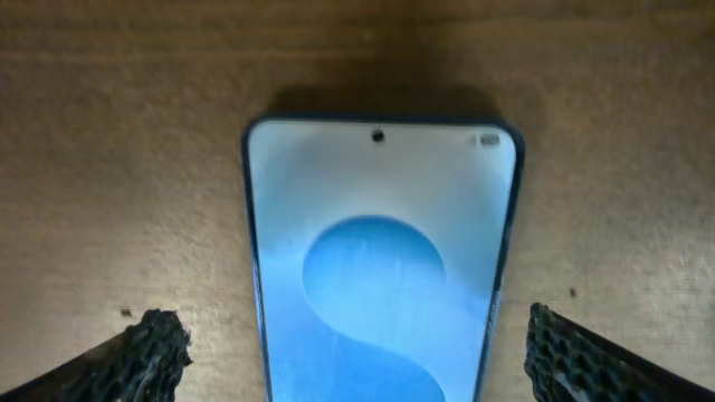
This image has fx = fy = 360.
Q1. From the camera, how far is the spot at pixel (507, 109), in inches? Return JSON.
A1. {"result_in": 4.0}

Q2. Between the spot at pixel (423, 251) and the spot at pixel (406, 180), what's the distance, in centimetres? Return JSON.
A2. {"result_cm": 2.3}

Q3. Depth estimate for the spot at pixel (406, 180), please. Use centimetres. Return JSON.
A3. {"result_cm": 10.1}

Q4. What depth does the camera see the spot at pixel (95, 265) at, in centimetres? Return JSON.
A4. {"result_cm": 13.3}

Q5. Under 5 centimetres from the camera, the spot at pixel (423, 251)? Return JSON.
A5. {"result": false}

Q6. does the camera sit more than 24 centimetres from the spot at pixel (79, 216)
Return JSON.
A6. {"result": false}

